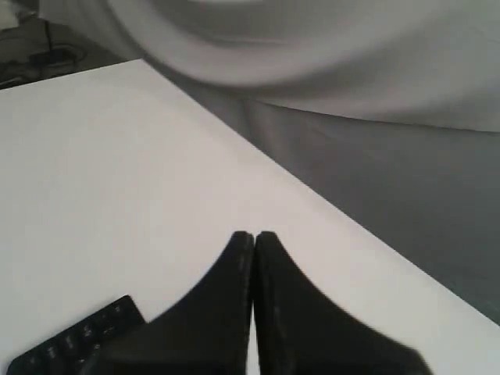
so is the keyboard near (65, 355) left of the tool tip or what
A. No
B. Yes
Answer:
B. Yes
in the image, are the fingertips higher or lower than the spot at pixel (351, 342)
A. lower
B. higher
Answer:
B. higher
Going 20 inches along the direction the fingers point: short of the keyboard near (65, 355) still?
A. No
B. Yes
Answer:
A. No
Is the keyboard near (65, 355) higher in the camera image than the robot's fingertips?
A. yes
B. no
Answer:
B. no
